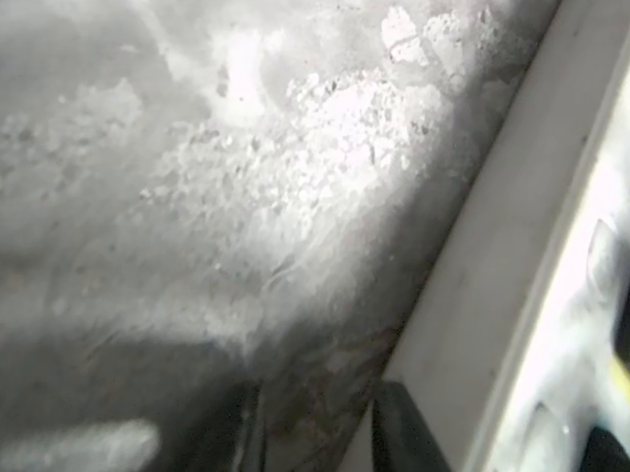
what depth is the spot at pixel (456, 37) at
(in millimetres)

Around 127 millimetres

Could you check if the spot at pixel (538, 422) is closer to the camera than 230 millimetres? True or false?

True

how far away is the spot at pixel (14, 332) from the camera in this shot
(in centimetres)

Around 8 centimetres

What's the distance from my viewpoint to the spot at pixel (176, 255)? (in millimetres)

Around 90 millimetres

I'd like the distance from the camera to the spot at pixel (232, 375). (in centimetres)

Around 10 centimetres

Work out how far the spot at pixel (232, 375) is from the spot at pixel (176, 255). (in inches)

Around 1 inch

